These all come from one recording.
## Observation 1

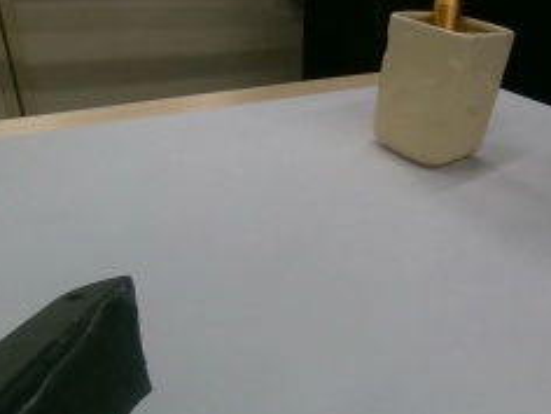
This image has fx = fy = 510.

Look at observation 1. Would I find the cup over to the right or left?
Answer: right
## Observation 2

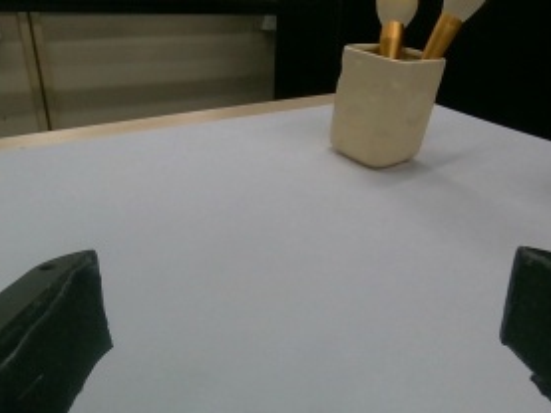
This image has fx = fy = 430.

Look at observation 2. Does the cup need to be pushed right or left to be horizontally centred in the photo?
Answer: left
